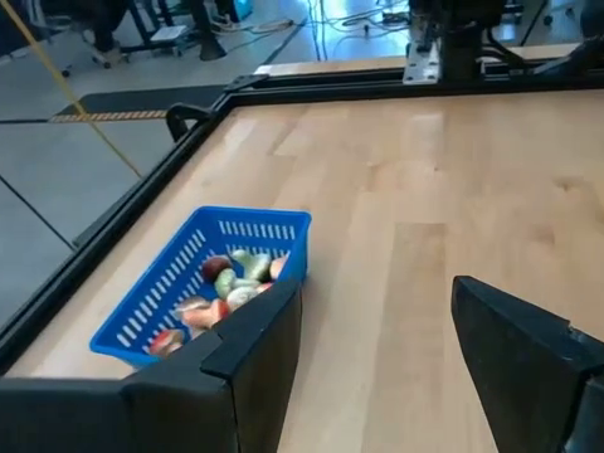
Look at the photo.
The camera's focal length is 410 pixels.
[INFO] the surface at (63, 139) z distance from camera (centimetres): 295
[INFO] extra depth of the surface at (25, 339) over the surface at (446, 423) (centimetres): 13
[INFO] farther one between the surface at (447, 181) and the surface at (385, 24): surface at (385, 24)
[INFO] the surface at (395, 27) range from camera (centimetres): 331
[INFO] range to the surface at (498, 259) (centimetres): 33
